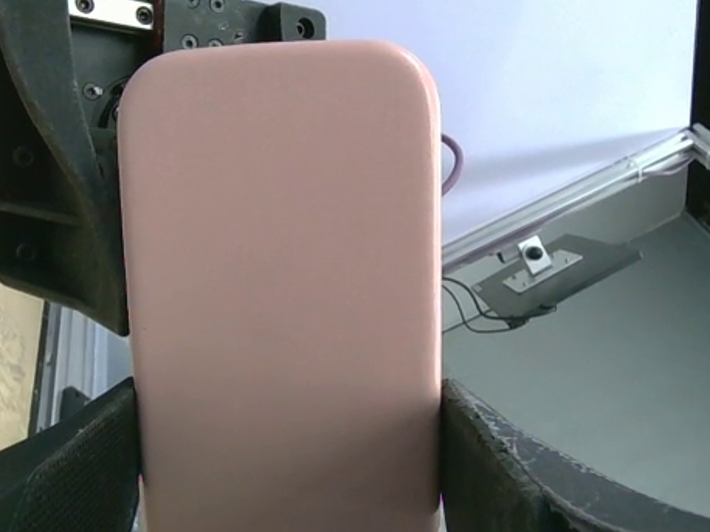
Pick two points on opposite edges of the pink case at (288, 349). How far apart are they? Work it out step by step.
Physical size ~ 6.1 cm
Endpoints: (132, 349), (439, 349)
Apparent size = 439 - 132 = 307 px
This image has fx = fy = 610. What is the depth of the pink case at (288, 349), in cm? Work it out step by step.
Depth = focal length * physical size / apparent size = 610 * 6.1 / 307 = 12.1 cm
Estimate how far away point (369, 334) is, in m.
0.121
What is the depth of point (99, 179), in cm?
16.0
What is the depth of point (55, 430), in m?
0.103
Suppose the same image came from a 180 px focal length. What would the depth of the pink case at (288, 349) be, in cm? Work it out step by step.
Depth = focal length * physical size / apparent size = 180 * 6.1 / 307 = 3.6 cm
